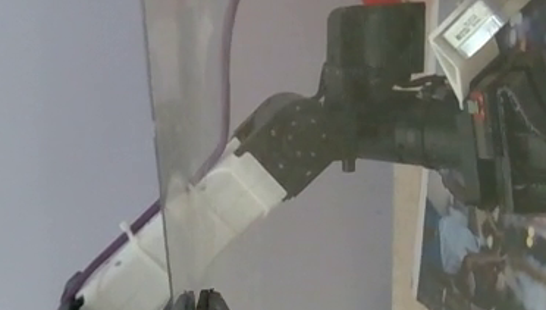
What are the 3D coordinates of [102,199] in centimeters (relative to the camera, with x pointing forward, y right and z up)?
(82.9, -22.9, -5.9)

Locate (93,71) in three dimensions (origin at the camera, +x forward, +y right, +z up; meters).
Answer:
(0.823, -0.236, 0.109)

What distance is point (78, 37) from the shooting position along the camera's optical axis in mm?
818

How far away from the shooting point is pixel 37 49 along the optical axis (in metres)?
0.808

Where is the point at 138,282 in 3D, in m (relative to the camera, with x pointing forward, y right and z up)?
(0.461, -0.101, -0.095)

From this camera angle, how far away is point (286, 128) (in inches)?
18.54

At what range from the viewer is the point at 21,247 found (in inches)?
31.84

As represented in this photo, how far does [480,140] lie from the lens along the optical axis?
0.438 m

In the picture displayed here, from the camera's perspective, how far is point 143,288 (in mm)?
462

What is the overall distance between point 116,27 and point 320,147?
45.6 cm

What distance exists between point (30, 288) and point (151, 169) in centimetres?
22.9

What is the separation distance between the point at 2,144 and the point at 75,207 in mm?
125

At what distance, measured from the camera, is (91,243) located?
828mm

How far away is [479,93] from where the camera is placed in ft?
1.400

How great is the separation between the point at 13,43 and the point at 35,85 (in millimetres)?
60

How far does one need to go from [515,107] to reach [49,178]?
0.598 metres

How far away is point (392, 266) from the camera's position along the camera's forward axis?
846 mm
